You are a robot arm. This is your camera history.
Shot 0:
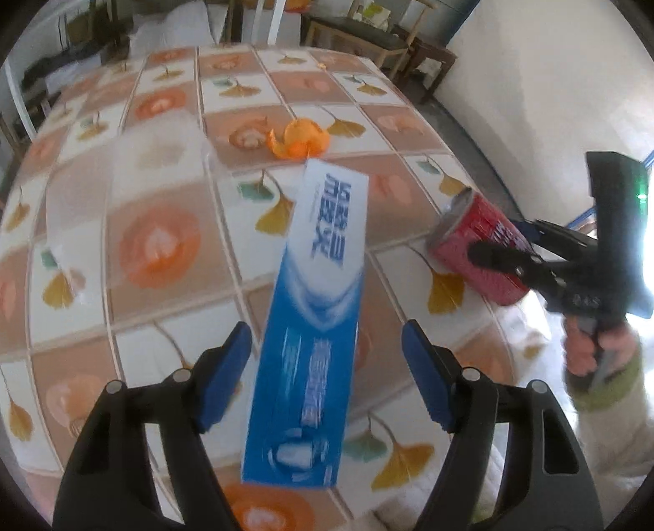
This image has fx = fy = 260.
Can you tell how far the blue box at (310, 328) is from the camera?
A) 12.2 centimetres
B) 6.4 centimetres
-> A
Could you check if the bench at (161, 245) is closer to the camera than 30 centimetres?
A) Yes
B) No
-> A
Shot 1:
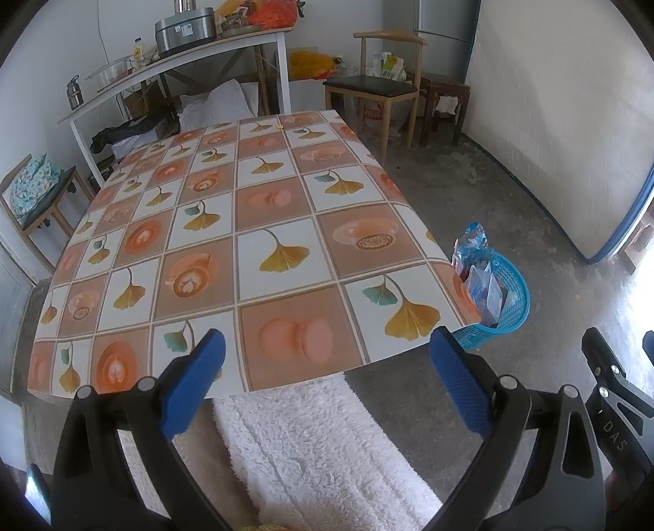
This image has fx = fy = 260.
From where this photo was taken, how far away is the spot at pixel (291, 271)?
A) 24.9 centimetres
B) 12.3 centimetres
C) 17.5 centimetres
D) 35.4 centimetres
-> A
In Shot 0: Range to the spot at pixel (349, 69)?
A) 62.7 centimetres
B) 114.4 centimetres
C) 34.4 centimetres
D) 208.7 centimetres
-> C
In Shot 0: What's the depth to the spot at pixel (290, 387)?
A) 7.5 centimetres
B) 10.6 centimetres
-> B
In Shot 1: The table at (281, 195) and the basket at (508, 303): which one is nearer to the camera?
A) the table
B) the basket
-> A
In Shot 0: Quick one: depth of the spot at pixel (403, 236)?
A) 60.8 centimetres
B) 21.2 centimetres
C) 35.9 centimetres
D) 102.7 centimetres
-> B
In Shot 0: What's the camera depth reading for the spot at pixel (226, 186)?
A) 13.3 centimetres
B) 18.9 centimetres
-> B
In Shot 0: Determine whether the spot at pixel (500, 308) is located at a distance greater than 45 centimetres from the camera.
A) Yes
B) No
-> B
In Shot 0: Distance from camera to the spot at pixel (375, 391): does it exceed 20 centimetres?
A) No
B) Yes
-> A
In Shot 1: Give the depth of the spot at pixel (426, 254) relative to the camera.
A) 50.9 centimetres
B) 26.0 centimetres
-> B
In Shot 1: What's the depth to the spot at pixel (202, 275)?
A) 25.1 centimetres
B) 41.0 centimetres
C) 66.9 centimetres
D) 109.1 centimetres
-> A
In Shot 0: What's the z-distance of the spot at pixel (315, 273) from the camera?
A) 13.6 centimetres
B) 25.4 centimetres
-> A
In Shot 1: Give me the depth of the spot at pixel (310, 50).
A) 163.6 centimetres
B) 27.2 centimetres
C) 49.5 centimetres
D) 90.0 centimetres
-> A
